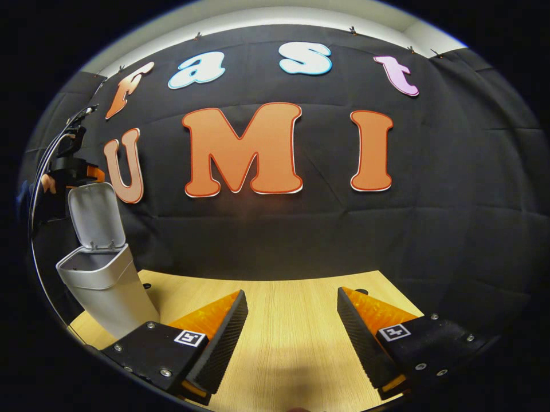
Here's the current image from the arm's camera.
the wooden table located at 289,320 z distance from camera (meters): 0.402
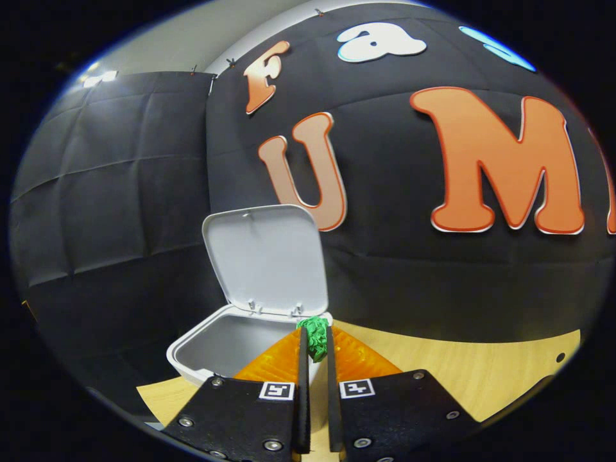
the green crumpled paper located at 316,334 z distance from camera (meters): 0.128
